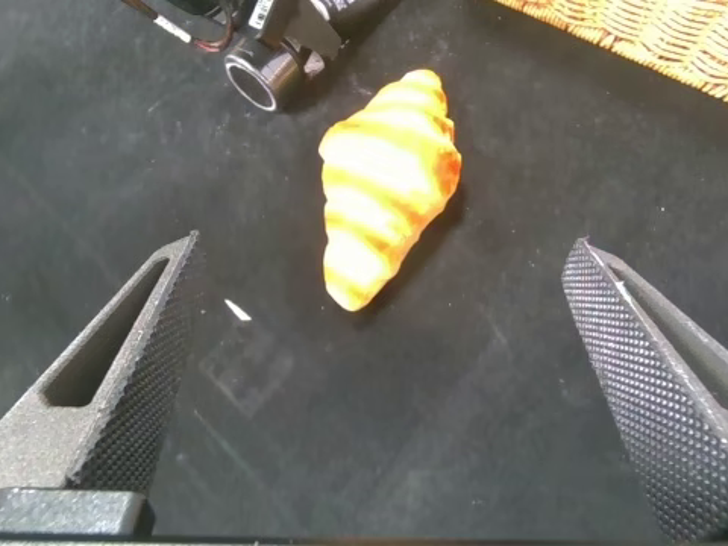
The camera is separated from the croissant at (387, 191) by 270 mm.
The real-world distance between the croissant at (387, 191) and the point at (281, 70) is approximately 115 mm.
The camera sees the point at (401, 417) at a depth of 275 mm.
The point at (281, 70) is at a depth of 313 mm.
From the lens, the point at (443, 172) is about 278 mm away.
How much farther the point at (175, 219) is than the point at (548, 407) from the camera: 84 mm.
